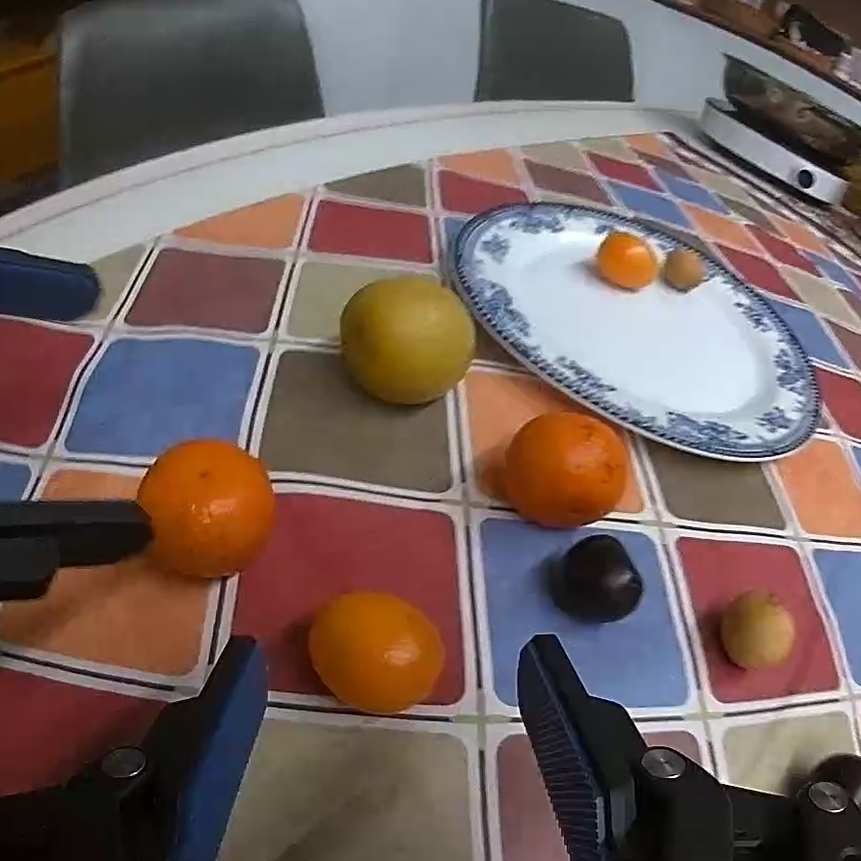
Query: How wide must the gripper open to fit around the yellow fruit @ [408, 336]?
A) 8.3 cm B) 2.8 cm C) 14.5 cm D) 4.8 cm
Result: D)
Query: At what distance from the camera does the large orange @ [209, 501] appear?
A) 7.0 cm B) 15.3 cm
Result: B)
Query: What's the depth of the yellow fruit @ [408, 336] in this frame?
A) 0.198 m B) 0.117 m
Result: A)
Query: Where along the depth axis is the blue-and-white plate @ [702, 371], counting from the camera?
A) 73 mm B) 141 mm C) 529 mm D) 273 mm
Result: D)
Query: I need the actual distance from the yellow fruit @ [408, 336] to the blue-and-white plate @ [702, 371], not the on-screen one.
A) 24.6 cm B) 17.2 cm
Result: B)
